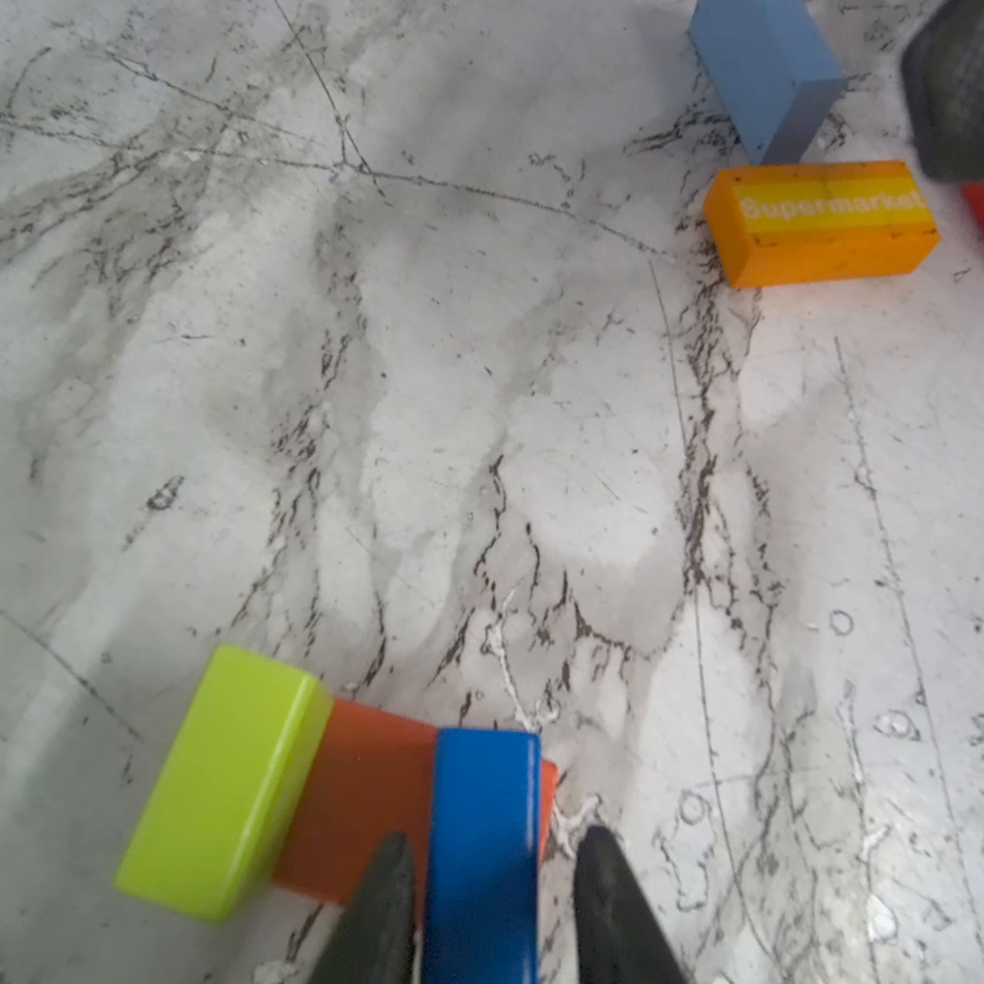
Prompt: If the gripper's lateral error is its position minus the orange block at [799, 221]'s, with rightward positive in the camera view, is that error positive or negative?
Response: Negative.

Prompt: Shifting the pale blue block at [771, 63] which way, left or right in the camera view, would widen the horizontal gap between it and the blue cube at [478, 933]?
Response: Right.

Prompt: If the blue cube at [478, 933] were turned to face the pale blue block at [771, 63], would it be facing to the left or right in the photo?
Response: Right.

